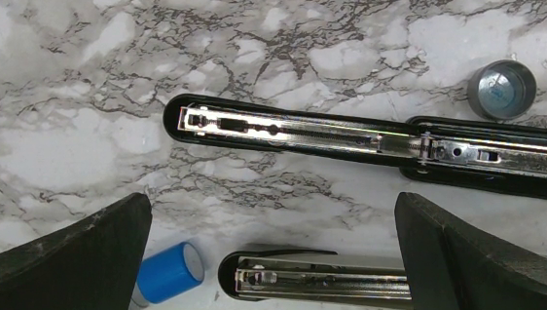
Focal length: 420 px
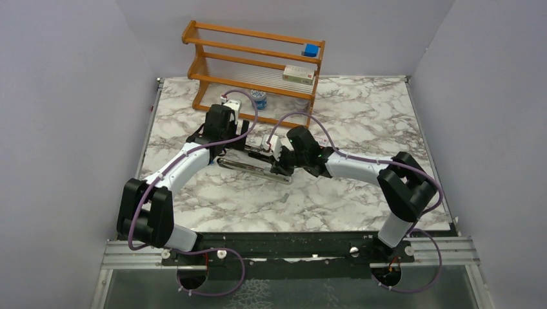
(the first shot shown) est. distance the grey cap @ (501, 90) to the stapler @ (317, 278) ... 6 in
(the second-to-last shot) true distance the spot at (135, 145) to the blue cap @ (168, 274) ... 3 in
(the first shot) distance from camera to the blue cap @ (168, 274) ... 10 in
